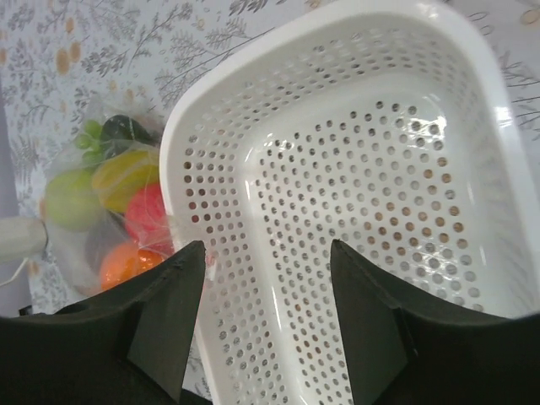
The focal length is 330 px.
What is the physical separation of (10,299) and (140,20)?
651 millimetres

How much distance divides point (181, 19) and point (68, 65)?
0.25 metres

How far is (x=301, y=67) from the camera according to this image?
0.22 metres

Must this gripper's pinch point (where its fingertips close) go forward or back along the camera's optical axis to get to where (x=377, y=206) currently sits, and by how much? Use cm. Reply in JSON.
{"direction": "forward", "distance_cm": 11.3}

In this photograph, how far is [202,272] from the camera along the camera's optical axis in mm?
147

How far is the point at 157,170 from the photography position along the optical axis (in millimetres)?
307

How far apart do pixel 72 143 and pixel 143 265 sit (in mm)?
184

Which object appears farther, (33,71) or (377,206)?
(33,71)

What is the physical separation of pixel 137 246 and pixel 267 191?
132 millimetres

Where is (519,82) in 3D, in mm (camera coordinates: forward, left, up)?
(207, -157, 78)

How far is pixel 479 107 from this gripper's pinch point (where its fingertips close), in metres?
0.13

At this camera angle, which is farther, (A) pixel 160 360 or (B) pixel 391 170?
(B) pixel 391 170

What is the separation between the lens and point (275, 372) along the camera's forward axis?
32.0 centimetres

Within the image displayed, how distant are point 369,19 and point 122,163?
0.805 feet

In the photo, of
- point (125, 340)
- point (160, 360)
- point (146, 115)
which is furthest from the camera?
point (146, 115)

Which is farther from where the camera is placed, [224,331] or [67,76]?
[67,76]

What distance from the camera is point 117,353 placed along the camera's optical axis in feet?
0.22

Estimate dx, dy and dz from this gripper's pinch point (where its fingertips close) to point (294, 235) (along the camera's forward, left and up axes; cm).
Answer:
(15.9, -2.4, -0.8)

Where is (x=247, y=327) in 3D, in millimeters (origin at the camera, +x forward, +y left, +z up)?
(309, 21, -113)

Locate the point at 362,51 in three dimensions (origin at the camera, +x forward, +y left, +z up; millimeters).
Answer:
(208, -58, 98)

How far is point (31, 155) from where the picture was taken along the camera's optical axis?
0.60m

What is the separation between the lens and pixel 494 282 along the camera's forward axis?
0.737ft

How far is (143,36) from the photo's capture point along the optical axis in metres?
0.39

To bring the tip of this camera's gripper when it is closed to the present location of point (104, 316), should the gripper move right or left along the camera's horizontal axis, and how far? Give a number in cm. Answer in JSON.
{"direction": "left", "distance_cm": 3.2}

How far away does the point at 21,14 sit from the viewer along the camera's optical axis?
0.56m

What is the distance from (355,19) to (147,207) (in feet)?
0.74

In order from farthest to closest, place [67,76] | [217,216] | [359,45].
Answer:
[67,76]
[217,216]
[359,45]
